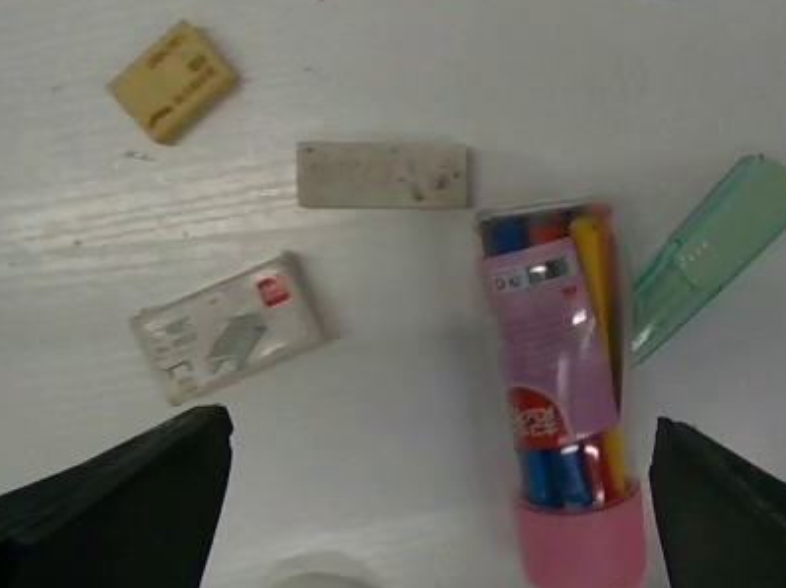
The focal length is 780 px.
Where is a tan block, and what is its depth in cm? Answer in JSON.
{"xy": [170, 87], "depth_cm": 23.3}
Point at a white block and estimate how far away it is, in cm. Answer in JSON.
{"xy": [336, 172], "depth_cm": 24.2}
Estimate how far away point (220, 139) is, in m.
0.248
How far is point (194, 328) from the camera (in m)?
0.240
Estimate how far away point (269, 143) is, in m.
0.249
